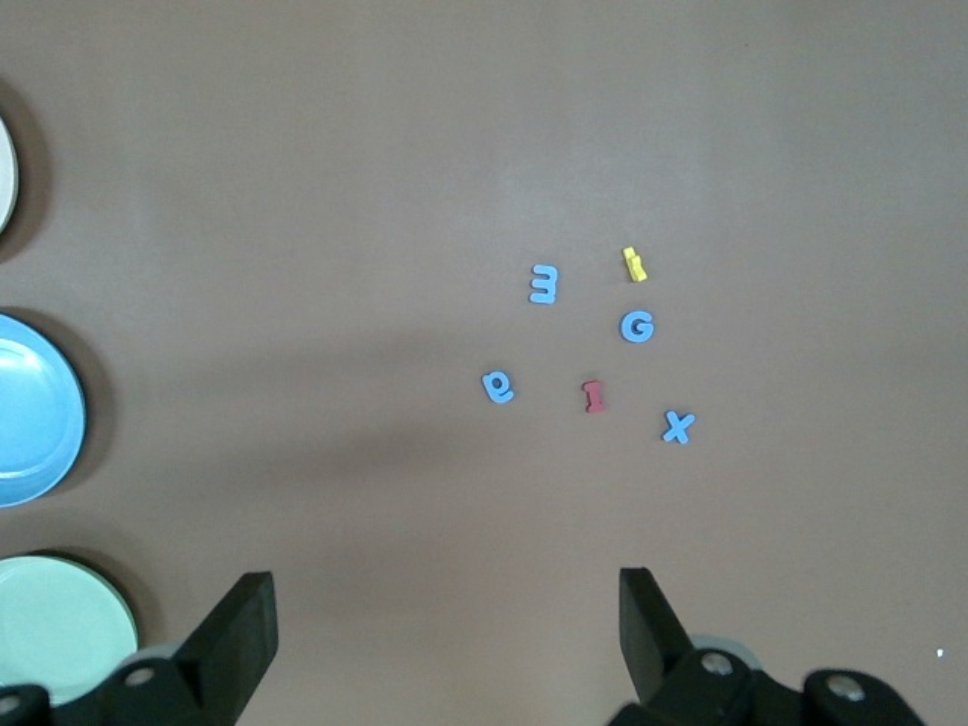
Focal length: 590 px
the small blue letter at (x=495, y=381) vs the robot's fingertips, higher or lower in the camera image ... higher
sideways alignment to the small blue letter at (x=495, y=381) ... 0.023 m to the right
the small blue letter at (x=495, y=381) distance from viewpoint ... 0.589 m
